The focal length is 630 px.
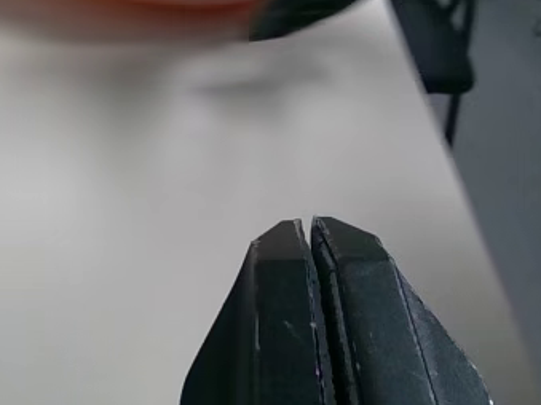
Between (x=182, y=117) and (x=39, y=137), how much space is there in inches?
2.01

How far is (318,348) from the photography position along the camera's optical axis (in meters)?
0.067

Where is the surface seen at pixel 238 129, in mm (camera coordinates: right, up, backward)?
(-12, 27, -231)

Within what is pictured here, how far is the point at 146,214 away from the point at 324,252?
0.381 feet

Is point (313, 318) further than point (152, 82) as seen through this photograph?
No

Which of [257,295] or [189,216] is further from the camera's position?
[189,216]

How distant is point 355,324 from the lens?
0.229 feet

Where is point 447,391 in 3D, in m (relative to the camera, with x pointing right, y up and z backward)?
(0.018, -0.019, -0.065)

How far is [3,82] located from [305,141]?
0.375ft

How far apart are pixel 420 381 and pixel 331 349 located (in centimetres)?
1.0

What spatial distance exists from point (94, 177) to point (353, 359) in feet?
0.496

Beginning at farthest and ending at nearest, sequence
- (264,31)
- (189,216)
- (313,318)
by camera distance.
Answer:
(264,31), (189,216), (313,318)

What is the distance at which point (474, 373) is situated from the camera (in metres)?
0.068

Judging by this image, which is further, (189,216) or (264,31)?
(264,31)

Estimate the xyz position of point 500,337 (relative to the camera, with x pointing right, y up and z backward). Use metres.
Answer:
(0.064, -0.038, -0.182)

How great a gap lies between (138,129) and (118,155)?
0.053 ft

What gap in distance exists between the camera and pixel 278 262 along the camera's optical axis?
79 mm

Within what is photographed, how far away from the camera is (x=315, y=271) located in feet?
0.267

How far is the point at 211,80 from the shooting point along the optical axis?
9.97 inches

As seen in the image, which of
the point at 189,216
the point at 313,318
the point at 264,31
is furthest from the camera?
the point at 264,31

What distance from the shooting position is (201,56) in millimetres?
266

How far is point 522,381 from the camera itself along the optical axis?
171 millimetres

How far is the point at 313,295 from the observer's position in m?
0.074
